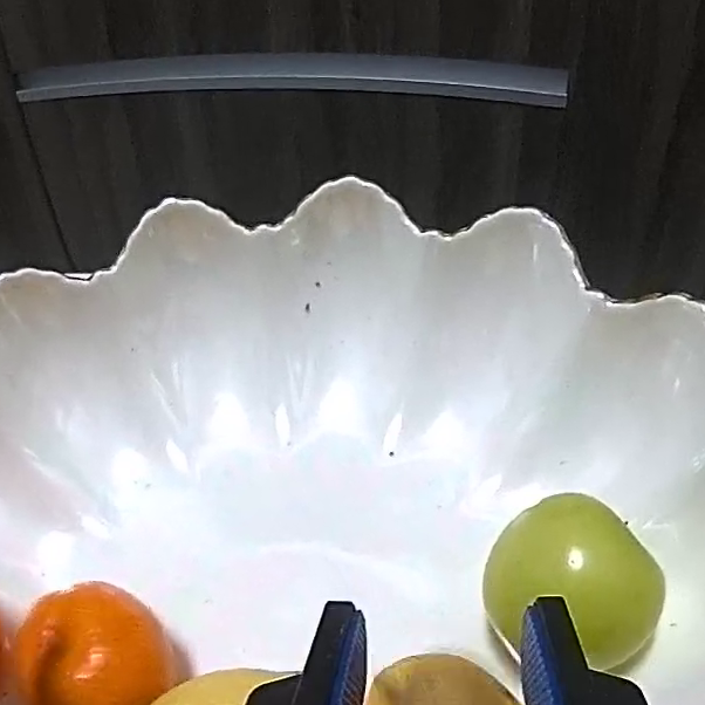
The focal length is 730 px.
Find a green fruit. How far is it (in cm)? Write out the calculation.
Pixel: (569, 547)
Edges: (488, 557), (665, 598)
Span in the image = √((665 - 488)² + (598 - 557)²) = 182 px
Actual span ≈ 4.6 cm
Distance = focal length × actual span / span in the image = 730 × 4.6 / 182 = 18.5 cm
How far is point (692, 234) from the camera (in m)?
0.69
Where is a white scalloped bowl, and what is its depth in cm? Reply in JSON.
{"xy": [238, 425], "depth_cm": 24.6}
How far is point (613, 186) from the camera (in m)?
0.66
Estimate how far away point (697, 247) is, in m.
0.70
